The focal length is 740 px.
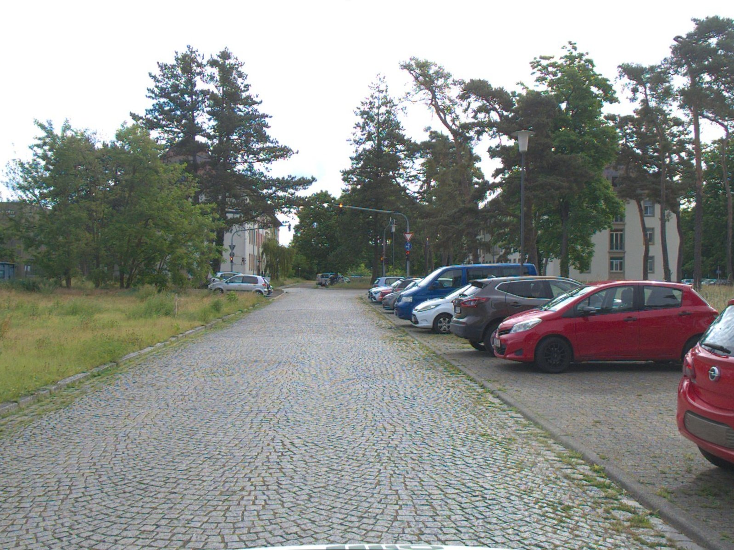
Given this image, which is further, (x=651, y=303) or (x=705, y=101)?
(x=705, y=101)

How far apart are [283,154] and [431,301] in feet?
159

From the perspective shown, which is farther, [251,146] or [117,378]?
[251,146]

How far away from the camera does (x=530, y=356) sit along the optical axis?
41.1 ft

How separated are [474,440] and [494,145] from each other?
41657mm

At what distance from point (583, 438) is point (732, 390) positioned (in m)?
2.15

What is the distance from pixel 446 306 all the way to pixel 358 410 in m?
13.3

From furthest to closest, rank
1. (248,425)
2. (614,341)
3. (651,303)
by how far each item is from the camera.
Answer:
(651,303) → (614,341) → (248,425)

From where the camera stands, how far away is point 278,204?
63.0 meters

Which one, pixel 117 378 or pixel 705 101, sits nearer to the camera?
pixel 117 378

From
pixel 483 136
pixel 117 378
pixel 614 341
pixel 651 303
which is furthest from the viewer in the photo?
pixel 483 136

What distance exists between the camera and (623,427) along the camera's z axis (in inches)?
318

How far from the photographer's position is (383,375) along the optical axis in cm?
1164

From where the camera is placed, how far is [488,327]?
15.3 metres

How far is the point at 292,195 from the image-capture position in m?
67.2

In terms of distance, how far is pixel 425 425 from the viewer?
25.4ft

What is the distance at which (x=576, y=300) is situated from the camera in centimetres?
1267

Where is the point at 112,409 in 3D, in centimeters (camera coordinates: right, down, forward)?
(-295, 149, 851)

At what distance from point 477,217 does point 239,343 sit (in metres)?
33.0

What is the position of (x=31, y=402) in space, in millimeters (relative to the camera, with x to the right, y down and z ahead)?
(-4173, 1507, 9107)

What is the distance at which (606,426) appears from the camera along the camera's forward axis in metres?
8.13

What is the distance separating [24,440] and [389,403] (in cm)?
411

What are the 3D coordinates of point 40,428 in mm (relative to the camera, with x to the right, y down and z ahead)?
(-3371, 1517, 7561)
